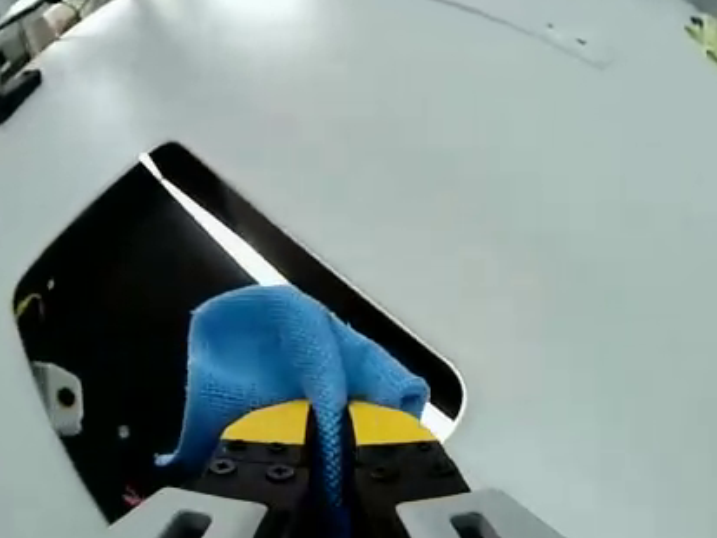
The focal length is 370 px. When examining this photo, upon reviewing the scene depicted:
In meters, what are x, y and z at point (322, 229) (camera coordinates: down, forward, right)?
(-0.018, 0.171, -0.017)

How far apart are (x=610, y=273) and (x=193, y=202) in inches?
8.59

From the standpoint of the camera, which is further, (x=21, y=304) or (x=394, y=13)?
(x=394, y=13)

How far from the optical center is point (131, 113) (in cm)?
23.2

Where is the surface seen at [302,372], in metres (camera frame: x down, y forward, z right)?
(0.034, 0.116, -0.017)

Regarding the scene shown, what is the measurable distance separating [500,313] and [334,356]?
0.076 metres

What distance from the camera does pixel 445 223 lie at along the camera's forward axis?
169 mm

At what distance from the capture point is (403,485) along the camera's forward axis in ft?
0.240

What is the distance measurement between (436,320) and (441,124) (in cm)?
11.6

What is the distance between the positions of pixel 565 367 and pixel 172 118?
27.9 centimetres

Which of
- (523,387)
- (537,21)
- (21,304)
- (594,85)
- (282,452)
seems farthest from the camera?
(537,21)

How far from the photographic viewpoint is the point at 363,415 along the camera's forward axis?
101mm

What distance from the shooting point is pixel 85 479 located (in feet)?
0.377

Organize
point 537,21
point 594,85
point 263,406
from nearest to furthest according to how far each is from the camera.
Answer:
point 263,406 → point 594,85 → point 537,21

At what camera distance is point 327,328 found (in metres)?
0.123

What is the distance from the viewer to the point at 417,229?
16.9 cm

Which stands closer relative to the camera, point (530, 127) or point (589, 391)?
point (589, 391)

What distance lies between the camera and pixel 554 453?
0.120 meters

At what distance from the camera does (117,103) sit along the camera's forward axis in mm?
244

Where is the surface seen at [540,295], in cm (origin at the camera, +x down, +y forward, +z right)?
(1.3, 15.0, 8.2)

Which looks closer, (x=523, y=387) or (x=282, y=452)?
(x=282, y=452)

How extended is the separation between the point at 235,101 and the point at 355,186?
0.382 feet

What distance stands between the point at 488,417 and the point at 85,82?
0.454 metres
